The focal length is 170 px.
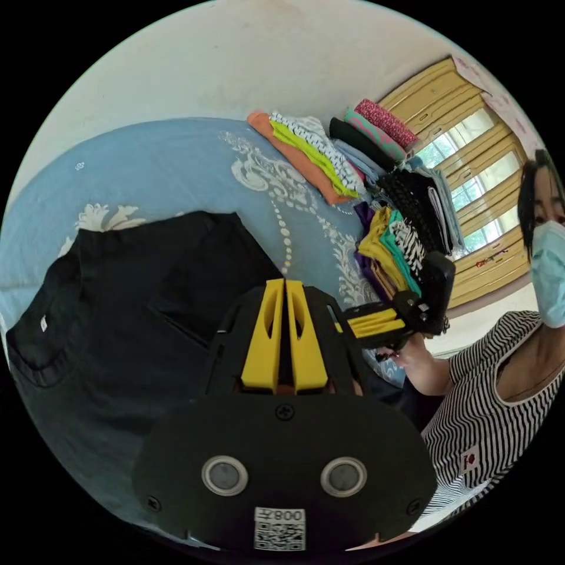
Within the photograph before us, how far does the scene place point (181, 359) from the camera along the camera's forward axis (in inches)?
6.89

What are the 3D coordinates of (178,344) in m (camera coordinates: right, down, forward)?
(-0.139, 0.076, 0.180)

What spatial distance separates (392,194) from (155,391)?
1.179m

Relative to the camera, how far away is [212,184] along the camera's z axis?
30.5cm

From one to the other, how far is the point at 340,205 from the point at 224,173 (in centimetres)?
47.1

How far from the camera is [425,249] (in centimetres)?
72.0

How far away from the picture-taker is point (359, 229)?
0.616 m

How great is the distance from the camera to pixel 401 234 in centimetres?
47.3

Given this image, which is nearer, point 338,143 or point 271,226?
point 271,226

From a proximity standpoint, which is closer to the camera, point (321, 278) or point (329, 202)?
point (321, 278)

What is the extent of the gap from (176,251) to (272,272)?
165 millimetres

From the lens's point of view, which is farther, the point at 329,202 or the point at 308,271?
the point at 329,202

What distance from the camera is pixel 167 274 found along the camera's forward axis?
7.72 inches

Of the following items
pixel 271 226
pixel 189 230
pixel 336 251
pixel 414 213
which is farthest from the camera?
pixel 414 213

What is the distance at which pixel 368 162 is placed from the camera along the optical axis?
79.2 cm

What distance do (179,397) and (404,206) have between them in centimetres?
113.8

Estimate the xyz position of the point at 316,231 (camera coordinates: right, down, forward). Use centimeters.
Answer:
(8.5, -15.3, 43.9)

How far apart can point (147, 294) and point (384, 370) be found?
561mm

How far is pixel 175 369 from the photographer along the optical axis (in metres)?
0.165

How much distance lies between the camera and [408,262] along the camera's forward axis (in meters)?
0.429

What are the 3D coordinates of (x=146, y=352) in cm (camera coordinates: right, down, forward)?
(-17.3, 8.3, 15.1)

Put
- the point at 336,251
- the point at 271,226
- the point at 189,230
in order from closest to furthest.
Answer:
the point at 189,230
the point at 271,226
the point at 336,251

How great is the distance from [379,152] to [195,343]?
4.137ft
